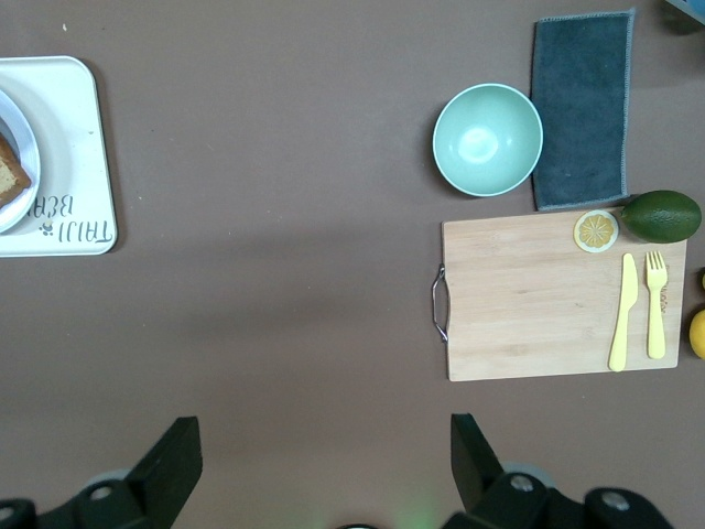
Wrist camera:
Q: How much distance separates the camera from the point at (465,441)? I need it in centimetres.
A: Approximately 12.8 centimetres.
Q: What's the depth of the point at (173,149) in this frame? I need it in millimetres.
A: The depth is 582 millimetres.
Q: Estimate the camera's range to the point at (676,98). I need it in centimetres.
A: Maybe 54.4 centimetres.
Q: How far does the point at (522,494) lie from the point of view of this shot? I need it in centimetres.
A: The depth is 9.9 centimetres.
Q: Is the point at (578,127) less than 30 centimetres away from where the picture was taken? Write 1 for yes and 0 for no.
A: 0
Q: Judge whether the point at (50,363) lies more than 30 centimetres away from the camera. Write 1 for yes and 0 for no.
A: 1
